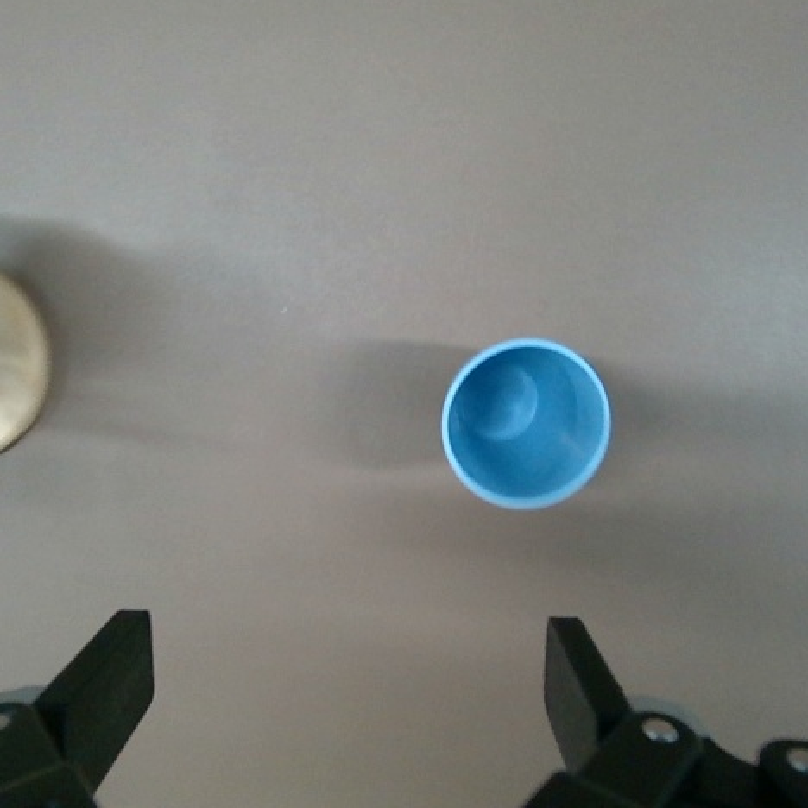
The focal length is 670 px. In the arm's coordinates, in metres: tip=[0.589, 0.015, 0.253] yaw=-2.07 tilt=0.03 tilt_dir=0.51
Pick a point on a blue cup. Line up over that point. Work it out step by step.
Blue cup: pixel (527, 420)
Where the gripper would land: (388, 470)
Gap right in the picture ≈ 0.087 m
Gap up in the picture ≈ 0.032 m
Picture right, in the arm's axes = (cos(yaw), sin(yaw)) = (cos(-2.07), sin(-2.07)) = (-0.479, -0.878)
Picture up, in the arm's axes = (-sin(yaw), cos(yaw)) = (0.878, -0.479)
Move = gap right × picture right + gap up × picture up = 0.087 × (-0.479, -0.878) + 0.032 × (0.878, -0.479) = (-0.014, -0.092) m
New position = tip + move = (0.589, 0.015) + (-0.014, -0.092) = (0.575, -0.077) m
Distance to move = √((-0.014)² + (-0.092)²) = 0.093 m
Lined up before moving (within 0.02 m)? 0.093 ≥ 0.02, so no
